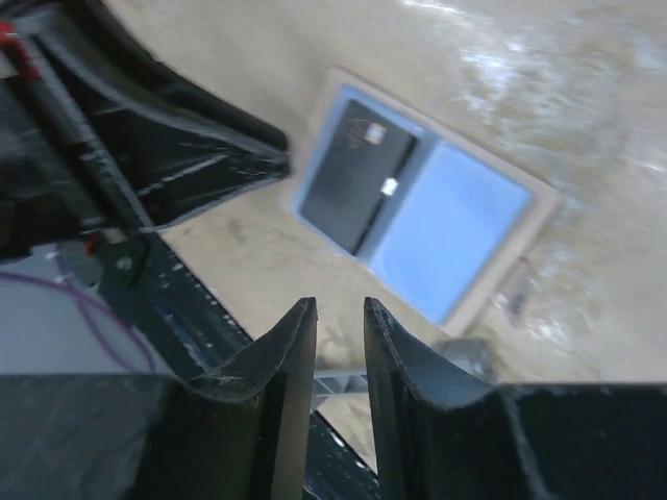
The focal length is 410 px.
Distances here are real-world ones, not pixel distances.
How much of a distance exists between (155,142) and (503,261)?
0.633 ft

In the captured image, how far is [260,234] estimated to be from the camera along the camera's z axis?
324 mm

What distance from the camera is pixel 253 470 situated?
64 millimetres

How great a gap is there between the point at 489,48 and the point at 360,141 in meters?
0.086

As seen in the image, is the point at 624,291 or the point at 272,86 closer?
the point at 624,291

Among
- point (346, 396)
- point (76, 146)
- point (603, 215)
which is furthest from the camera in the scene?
point (346, 396)

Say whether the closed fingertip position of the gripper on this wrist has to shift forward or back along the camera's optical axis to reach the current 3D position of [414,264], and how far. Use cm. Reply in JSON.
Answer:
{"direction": "forward", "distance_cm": 10.2}

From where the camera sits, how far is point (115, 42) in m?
0.181

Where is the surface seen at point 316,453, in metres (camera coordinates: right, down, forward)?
(-0.021, 0.165, 0.341)

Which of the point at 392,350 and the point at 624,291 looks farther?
the point at 624,291

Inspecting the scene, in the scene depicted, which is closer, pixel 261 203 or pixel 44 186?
pixel 44 186

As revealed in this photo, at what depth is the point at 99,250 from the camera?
43.6 centimetres

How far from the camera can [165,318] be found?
404 mm

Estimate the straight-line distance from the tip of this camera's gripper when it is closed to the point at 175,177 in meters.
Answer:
0.115

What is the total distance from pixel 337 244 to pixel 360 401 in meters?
0.124

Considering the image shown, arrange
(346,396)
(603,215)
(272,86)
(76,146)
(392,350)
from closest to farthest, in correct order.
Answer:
(392,350)
(76,146)
(603,215)
(272,86)
(346,396)

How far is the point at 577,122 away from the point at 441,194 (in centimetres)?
7.5

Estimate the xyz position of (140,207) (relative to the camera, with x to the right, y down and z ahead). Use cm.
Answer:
(-9.9, -2.4, 20.0)

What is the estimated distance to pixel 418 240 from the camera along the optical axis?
0.247m

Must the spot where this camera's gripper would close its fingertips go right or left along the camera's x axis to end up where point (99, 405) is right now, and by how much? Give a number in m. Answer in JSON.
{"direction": "left", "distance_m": 0.018}

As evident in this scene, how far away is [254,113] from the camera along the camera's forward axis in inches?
11.78

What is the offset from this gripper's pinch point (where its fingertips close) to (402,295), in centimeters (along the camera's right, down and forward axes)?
(4.0, 0.7, 11.0)

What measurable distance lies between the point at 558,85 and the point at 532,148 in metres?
0.031

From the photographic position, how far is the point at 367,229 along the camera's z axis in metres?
0.263

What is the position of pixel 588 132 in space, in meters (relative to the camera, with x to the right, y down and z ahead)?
(0.121, -0.061, 0.199)

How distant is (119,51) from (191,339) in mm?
274

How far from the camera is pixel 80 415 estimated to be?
0.032 m
